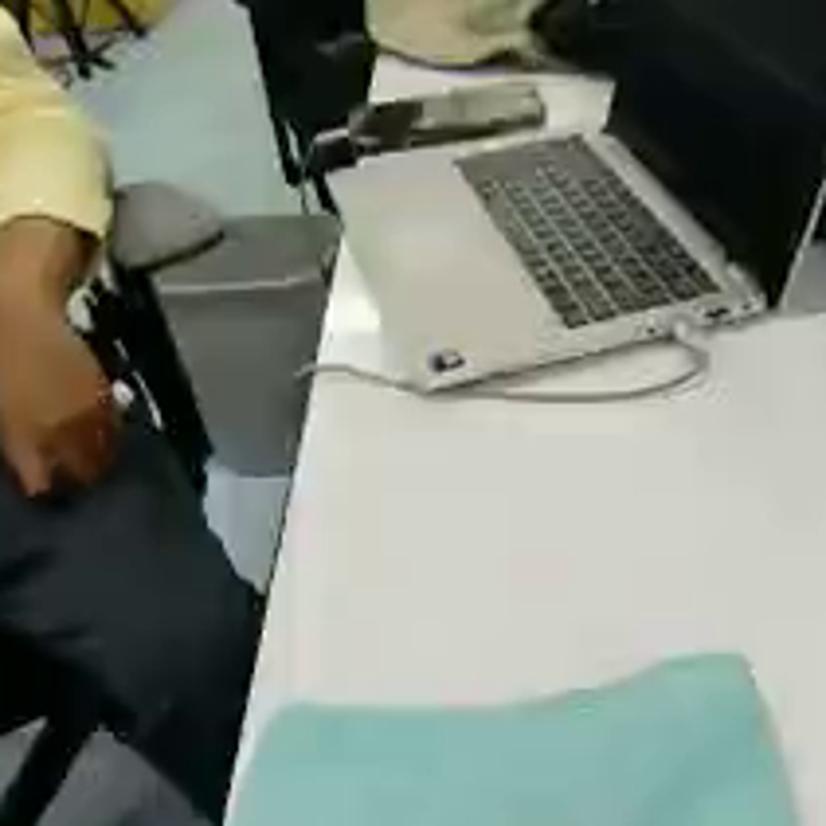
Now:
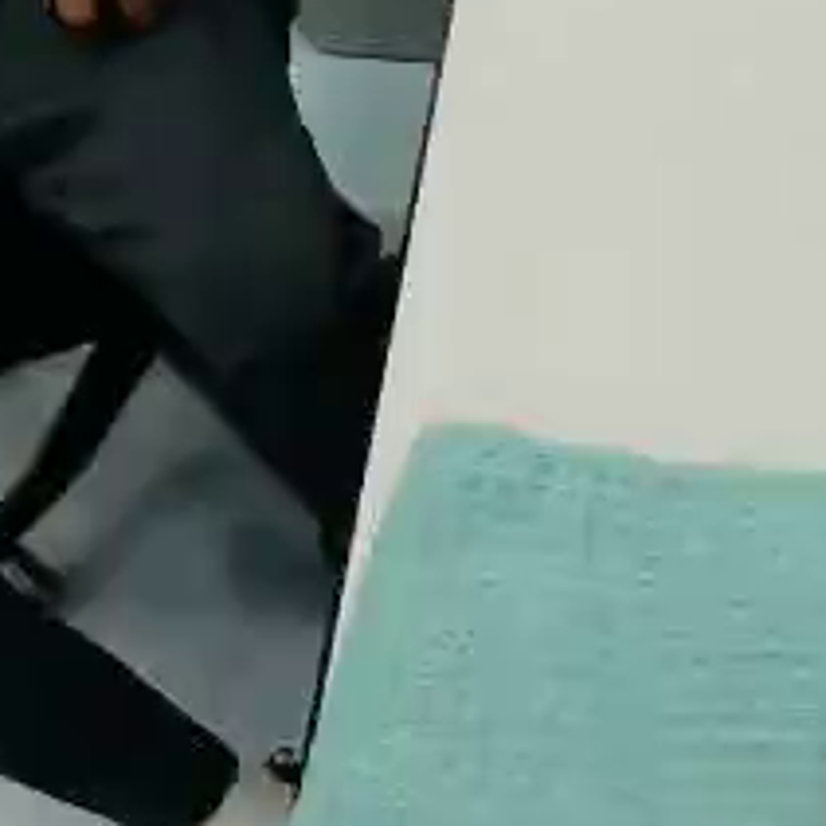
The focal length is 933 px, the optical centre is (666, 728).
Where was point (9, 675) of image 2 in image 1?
out of view
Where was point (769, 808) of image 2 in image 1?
out of view
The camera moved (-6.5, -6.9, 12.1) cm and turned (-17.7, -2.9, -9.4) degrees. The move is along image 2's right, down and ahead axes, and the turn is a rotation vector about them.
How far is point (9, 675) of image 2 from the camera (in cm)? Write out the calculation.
Same point in image 1: out of view, so can't triangulate
Estimated depth ≈ 65.3 cm
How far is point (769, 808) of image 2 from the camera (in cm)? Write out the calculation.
Same point in image 1: out of view, so can't triangulate
Estimated depth ≈ 20.4 cm
